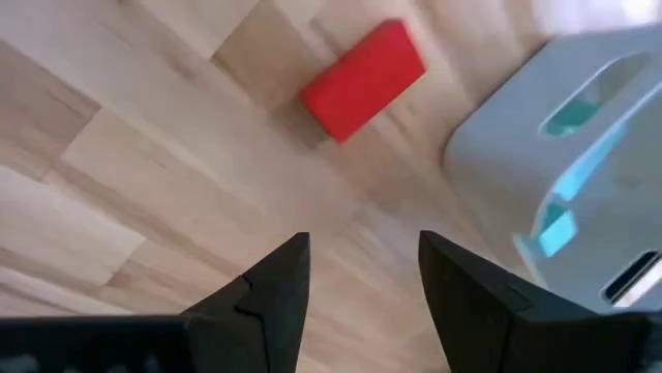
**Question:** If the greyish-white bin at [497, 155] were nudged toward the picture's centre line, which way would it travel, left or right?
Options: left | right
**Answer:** left

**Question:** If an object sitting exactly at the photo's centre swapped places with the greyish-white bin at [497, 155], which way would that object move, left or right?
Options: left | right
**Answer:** right

